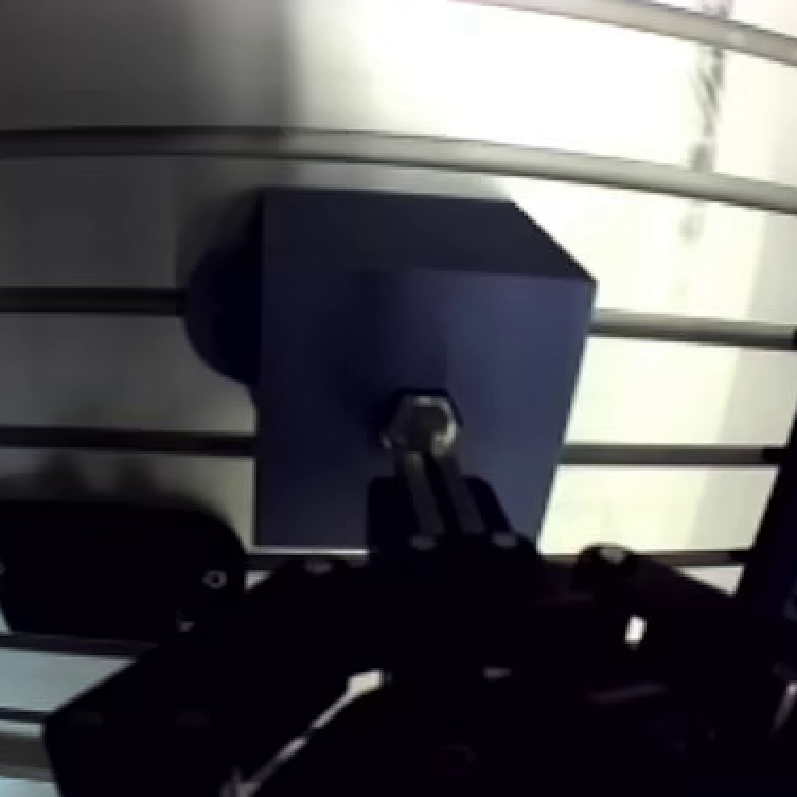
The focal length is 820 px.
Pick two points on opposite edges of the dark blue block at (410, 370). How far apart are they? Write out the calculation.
Actual span ≈ 7.3 cm
Edges: (260, 367), (575, 375)
Apparent span = √((575 - 260)² + (375 - 367)²) = 315 px
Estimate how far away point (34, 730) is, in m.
0.346
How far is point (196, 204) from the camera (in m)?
0.231
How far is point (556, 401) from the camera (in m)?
0.183
